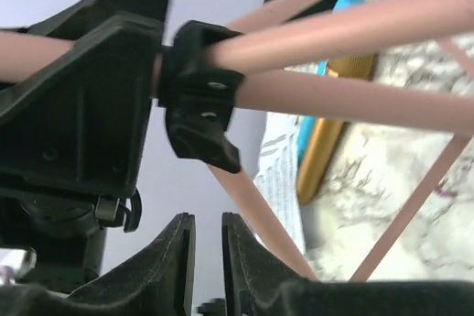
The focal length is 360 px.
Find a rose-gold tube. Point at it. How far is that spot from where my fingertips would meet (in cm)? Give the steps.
Where the fingertips would meet: pixel (208, 221), depth ~ 14.9 cm
Rose-gold tube: pixel (450, 8), depth ~ 8.8 cm
Forward = object depth - fingertip depth = 8.8 - 14.9 = -6.1 cm
Right of the fingertips ~ 6.2 cm
Down from the fingertips ~ -6.0 cm
Distance = sqrt(forward**2 + right**2 + down**2) = sqrt((-6.1)**2 + 6.2**2 + (-6.0)**2) = 10.6 cm
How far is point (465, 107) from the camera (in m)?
0.168
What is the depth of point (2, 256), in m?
0.741
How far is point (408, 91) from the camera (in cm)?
16.3
